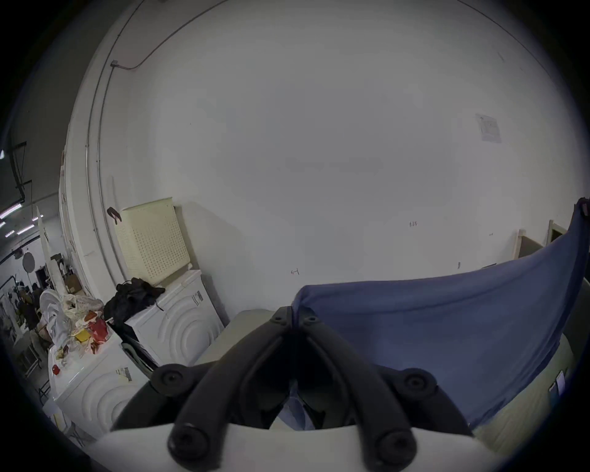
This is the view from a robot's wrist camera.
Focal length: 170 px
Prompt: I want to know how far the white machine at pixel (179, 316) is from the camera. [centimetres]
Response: The camera is 74.7 centimetres from the white machine at pixel (179, 316).

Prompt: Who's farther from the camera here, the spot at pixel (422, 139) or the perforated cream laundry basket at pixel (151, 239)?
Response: The perforated cream laundry basket at pixel (151, 239), I'd say.

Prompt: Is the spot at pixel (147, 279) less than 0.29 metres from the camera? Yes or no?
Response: no

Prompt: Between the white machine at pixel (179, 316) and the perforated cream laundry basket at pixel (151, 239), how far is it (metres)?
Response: 0.444 metres

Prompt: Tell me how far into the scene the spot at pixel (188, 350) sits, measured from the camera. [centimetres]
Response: The depth is 73.1 centimetres.

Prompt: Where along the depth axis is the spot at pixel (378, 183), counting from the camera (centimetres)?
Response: It's roughly 71.0 centimetres from the lens.

